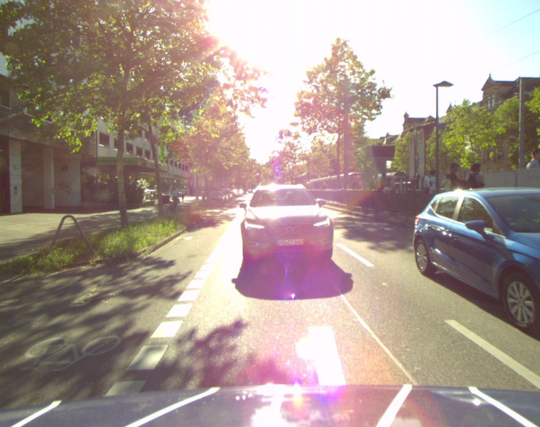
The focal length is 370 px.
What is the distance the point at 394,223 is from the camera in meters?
14.6

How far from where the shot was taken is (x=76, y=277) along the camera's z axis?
7627 mm

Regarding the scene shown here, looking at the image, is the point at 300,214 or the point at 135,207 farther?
the point at 135,207

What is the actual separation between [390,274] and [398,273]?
0.18 m

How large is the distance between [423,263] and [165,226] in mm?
9390

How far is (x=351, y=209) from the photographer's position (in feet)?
72.1

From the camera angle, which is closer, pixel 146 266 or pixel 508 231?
pixel 508 231

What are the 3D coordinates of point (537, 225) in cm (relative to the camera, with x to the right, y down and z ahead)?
(387, 17, 528)

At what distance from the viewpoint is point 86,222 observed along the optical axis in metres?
18.2

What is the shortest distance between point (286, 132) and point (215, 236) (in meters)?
50.4

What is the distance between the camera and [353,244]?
1067cm

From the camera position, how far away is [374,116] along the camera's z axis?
2884 cm

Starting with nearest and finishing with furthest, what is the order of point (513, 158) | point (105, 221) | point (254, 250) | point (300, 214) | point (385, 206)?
point (254, 250)
point (300, 214)
point (385, 206)
point (105, 221)
point (513, 158)

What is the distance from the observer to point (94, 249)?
360 inches

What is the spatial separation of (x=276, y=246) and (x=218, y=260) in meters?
2.09

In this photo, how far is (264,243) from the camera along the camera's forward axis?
282 inches

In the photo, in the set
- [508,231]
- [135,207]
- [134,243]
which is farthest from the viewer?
[135,207]

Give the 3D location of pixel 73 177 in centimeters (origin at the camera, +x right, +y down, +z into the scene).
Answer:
(-1560, -292, 3019)

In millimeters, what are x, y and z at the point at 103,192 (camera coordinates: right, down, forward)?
(-14246, -1856, 32669)

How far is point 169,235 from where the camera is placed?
41.2 ft

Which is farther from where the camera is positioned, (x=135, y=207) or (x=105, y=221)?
(x=135, y=207)

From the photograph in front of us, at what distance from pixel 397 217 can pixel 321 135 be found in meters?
18.2

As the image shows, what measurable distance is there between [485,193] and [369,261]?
3.92 m
